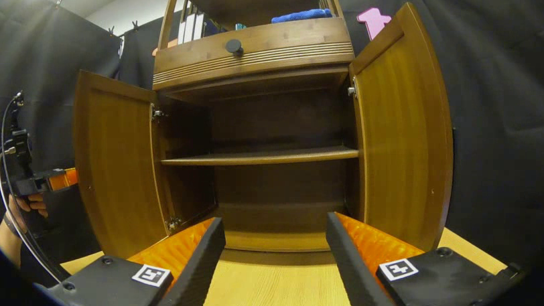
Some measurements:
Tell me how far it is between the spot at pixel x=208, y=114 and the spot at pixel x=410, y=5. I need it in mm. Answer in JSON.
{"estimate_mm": 865}
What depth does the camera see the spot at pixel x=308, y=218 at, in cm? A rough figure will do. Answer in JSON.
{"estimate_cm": 77}
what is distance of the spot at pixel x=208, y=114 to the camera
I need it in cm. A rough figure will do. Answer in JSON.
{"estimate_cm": 90}
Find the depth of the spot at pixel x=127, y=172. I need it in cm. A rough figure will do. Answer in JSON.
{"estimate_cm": 45}
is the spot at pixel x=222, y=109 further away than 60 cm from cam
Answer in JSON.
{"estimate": true}
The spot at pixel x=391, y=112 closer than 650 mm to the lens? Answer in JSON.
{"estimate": true}
